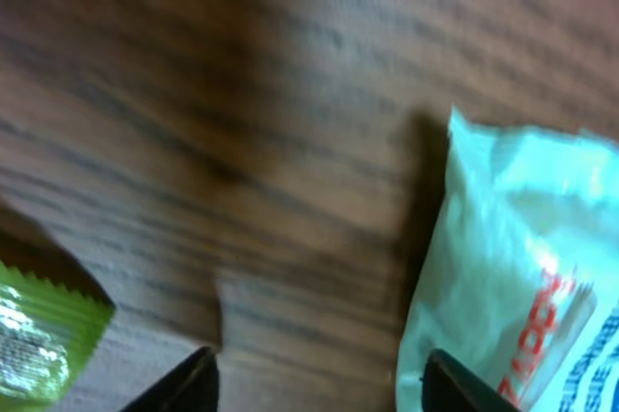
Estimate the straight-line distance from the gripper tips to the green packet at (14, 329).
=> 2.5 in
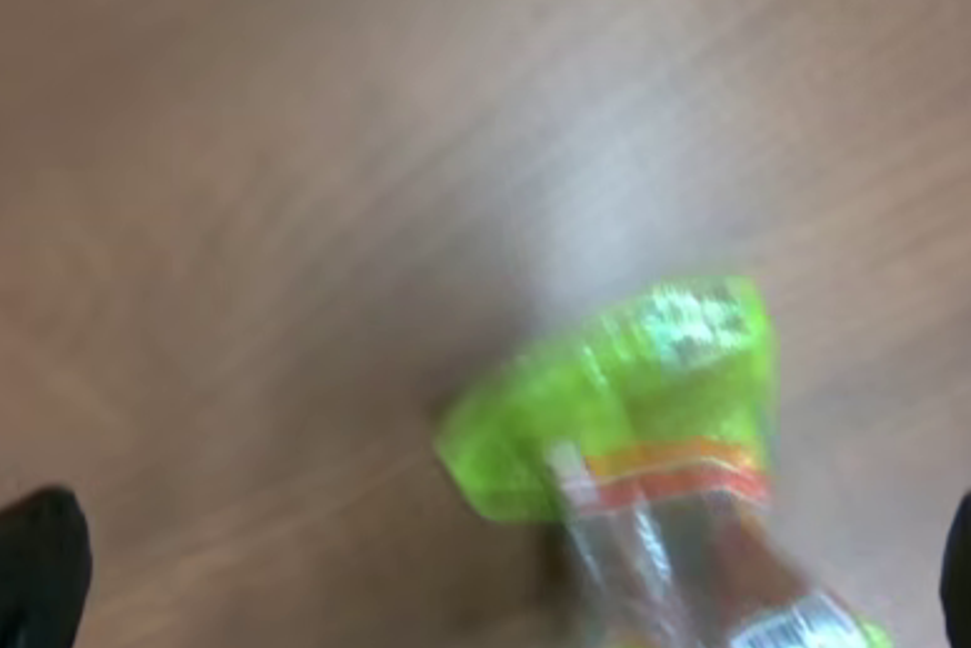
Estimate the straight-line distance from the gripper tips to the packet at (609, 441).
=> 9.0 in
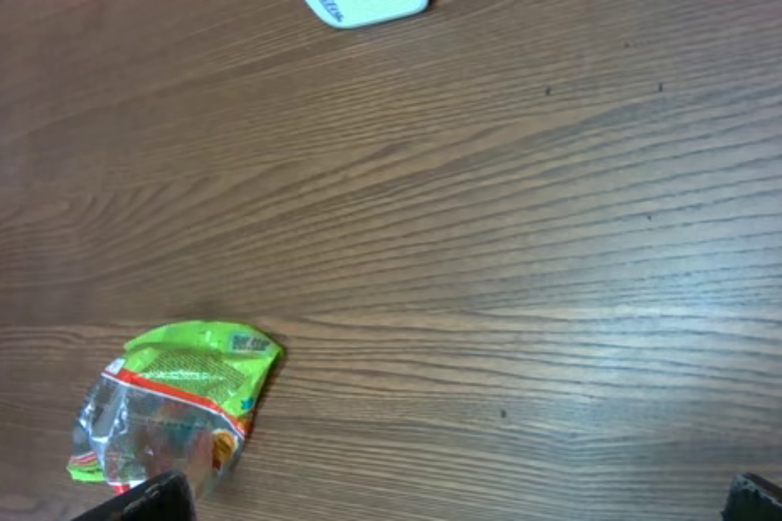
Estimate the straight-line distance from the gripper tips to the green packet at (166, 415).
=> 13.7 in
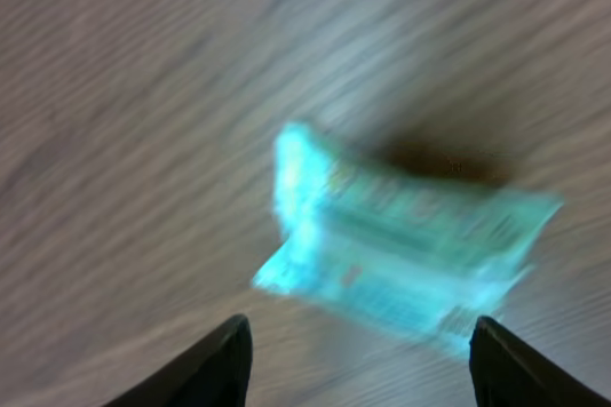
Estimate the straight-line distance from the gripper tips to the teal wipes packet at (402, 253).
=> 3.1 in
